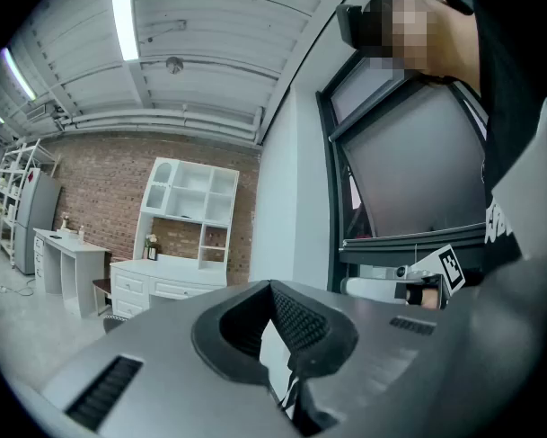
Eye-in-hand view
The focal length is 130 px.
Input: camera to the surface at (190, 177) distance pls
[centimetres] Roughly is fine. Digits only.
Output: 153
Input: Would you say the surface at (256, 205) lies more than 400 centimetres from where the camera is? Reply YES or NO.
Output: NO
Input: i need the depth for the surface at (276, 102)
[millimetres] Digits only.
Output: 1379
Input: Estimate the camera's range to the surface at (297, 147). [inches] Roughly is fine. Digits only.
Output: 33
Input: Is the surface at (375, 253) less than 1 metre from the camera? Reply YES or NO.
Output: YES
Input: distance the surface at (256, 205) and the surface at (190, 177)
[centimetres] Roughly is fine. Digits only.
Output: 96
